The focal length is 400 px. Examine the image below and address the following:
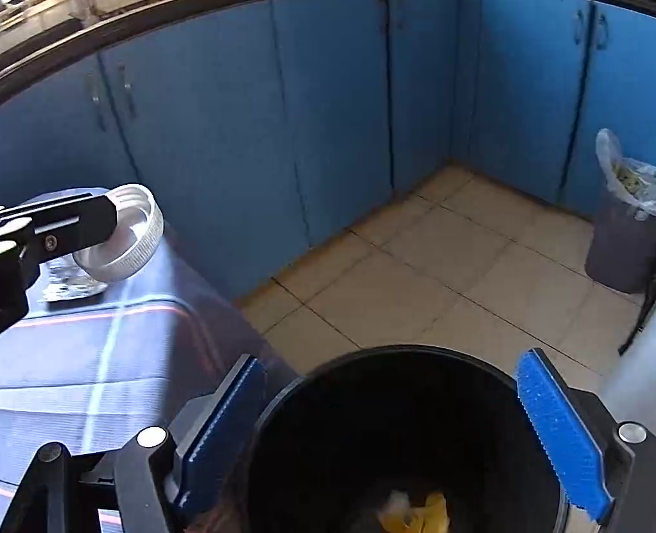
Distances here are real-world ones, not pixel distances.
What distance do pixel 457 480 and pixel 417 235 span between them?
906 mm

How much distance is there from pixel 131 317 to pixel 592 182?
1283mm

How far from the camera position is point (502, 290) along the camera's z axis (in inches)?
39.56

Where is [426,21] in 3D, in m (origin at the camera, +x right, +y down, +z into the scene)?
(0.272, -0.740, 0.996)

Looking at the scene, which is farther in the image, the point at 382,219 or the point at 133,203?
the point at 382,219

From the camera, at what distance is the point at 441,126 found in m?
1.304

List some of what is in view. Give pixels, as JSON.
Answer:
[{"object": "black bin", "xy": [289, 457]}]

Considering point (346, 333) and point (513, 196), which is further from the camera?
point (513, 196)

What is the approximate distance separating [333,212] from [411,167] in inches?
13.97

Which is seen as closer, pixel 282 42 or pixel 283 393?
pixel 283 393

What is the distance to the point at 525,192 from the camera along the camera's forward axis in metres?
1.267

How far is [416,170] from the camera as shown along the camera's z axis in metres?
1.326

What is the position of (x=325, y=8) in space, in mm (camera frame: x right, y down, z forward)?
(-29, -598, 779)

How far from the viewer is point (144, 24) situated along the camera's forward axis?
1.862 ft

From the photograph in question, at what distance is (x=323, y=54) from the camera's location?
854 mm

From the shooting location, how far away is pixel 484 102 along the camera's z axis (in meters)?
1.193

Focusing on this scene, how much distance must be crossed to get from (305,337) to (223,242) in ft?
1.019

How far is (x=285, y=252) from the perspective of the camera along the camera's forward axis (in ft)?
3.613
